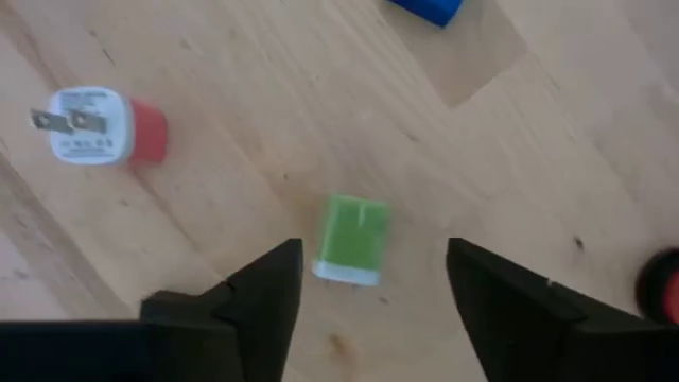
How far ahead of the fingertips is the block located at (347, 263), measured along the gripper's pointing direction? ~3.0 centimetres
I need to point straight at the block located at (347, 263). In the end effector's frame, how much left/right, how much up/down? left 0.8 centimetres, down 2.4 centimetres
